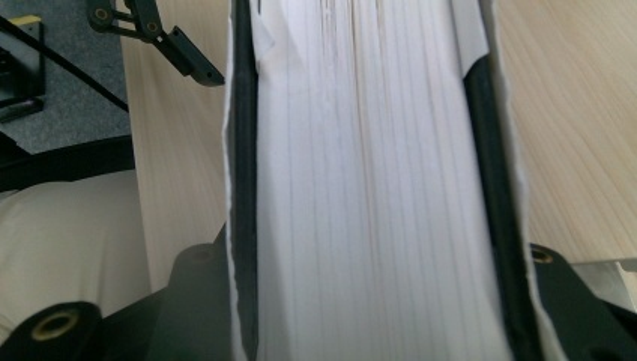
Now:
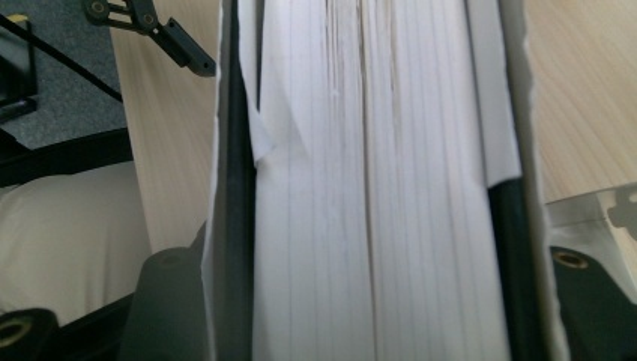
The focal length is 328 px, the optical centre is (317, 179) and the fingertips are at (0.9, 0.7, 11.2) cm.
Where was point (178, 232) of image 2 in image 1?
[175, 244]
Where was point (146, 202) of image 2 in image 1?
[145, 215]
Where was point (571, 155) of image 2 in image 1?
[582, 195]
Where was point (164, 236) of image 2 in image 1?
[161, 248]
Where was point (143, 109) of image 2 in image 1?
[147, 114]
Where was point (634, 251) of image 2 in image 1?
out of view
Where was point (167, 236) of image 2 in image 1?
[164, 248]
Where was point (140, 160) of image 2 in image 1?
[141, 167]
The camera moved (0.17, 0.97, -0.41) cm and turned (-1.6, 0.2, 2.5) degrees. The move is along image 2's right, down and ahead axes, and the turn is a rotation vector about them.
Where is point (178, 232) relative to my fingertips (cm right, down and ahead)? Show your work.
Match in image 1: (175, 244)
Lens distortion: small
Corrected for the turn = (175, 244) rotated by (1.6, -0.2, -2.5) degrees = (177, 241)
Shift in y = 241 - 232 = 9 px, too small to triangulate
Depth by eye: about 25.8 cm
Right of the camera: about -11.1 cm
Down from the camera: about 4.2 cm
From the fingertips = (right, down, depth) - fingertips = (-11.1, 4.2, 25.8) - (0.9, 0.7, 11.2) = (-12.0, 3.5, 14.6) cm
Would closing now pinch that exact spot? no
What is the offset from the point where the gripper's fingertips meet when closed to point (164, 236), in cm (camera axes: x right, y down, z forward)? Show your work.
Match in image 1: (161, 248)
Lens distortion: small
Corrected for the turn = (161, 248) rotated by (1.6, -0.2, -2.5) degrees = (163, 245)
Shift in y = 245 - 236 = 9 px, too small to triangulate
Depth by eye: about 25.7 cm
Right of the camera = (x - centre x) * depth / focal length = (164 - 317) * 25.7 / 328 = -12.0 cm
Down from the camera = (y - centre y) * depth / focal length = (236 - 179) * 25.7 / 328 = 4.5 cm
From the fingertips = (right, down, depth) - fingertips = (-12.0, 4.5, 25.7) - (0.9, 0.7, 11.2) = (-12.9, 3.8, 14.5) cm
Would closing now pinch that exact spot? no
